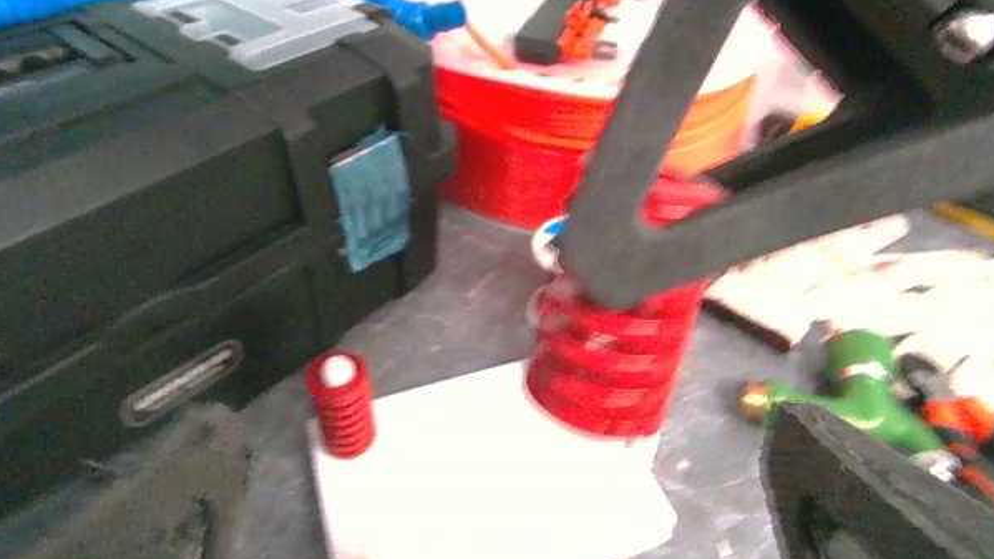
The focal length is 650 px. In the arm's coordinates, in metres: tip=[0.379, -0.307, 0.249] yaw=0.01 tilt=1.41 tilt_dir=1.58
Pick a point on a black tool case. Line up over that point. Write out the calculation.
Black tool case: at (150, 218)
Going straight down, the gripper lands: below the image
Gap right in the image ≈ -0.151 m
Gap up in the image ≈ 0.165 m
Image right, in the arm's axes = (cos(yaw), sin(yaw)) = (cos(0.01), sin(0.01)) = (1.000, 0.010)
Image up, in the arm's axes = (-sin(yaw), cos(yaw)) = (-0.010, 1.000)
Move = gap right × image right + gap up × image up = -0.151 × (1.000, 0.010) + 0.165 × (-0.010, 1.000) = (-0.153, 0.163) m
New position = tip + move = (0.379, -0.307) + (-0.153, 0.163) = (0.226, -0.144) m
Length of the move = √((-0.153)² + 0.163²) = 0.224 m
Already lined up (within 0.02 m)? 0.224 ≥ 0.02, so no
